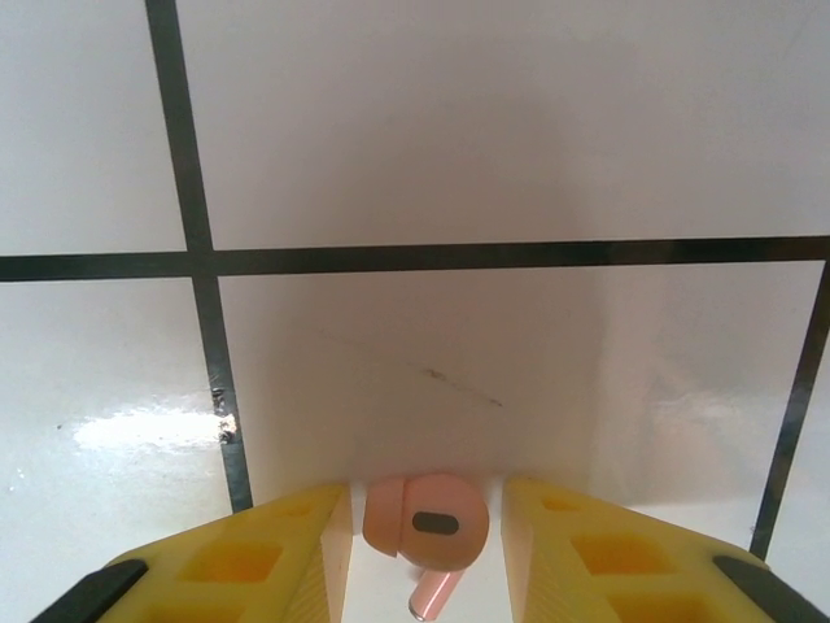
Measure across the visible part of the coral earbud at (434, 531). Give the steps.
Actual span ≈ 1.7 cm
Opposite edges: (400, 553), (484, 501)
Span in pixels = √((484 − 400)² + (553 − 501)²) = 99 px
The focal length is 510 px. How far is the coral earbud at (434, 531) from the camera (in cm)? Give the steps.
Distance from the camera = focal length × actual span / span in pixels = 510 × 1.7 / 99 = 8.8 cm
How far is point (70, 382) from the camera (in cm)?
8.3
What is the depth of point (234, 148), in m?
0.072
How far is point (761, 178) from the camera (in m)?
0.076
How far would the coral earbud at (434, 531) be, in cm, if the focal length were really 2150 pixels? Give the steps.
Distance from the camera = focal length × actual span / span in pixels = 2150 × 1.7 / 99 = 36.9 cm
